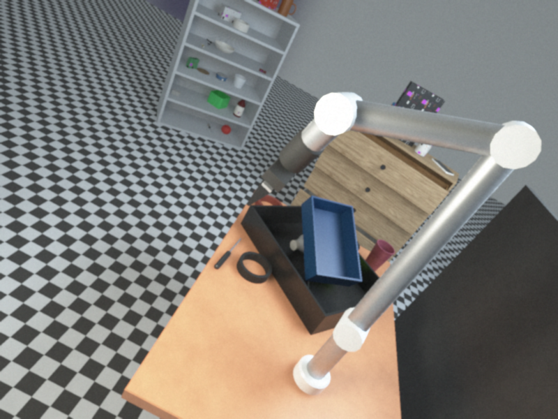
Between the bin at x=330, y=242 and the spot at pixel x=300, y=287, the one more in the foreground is the spot at pixel x=300, y=287.
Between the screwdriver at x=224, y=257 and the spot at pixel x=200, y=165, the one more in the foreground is the screwdriver at x=224, y=257.
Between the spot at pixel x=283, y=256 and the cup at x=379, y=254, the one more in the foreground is the spot at pixel x=283, y=256.
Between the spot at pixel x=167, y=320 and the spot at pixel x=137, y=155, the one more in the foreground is the spot at pixel x=167, y=320.
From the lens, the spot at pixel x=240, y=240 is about 1.09 meters away.
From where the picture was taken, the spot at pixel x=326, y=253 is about 1.09 meters away.
